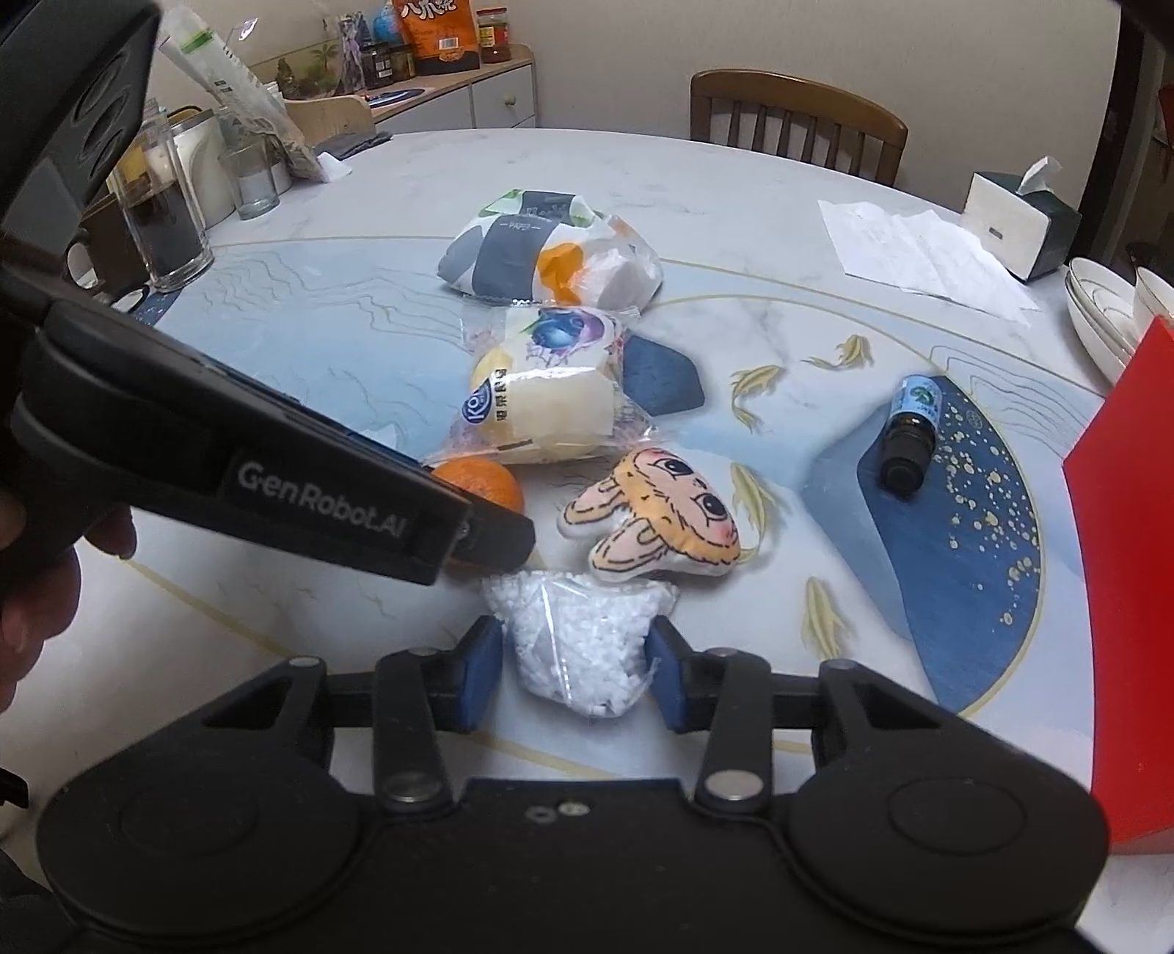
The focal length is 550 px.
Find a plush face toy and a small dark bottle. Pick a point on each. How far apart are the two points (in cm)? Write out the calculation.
Plush face toy: pixel (661, 514), depth: about 16.2 cm
Small dark bottle: pixel (910, 434), depth: about 19.5 cm
Gap in the image plane: about 11.7 cm
Depth gap = 19.5 - 16.2 = 3.3 cm
Distance = sqrt(gap in the image plane^2 + depth gap^2) = sqrt(11.7^2 + 3.3^2) = 12.2 cm
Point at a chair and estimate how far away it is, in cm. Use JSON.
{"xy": [797, 115], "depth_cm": 85.2}
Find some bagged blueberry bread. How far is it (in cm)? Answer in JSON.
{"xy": [547, 390], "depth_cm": 18.2}
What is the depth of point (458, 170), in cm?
45.0
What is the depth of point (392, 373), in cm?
25.7
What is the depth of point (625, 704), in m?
0.132
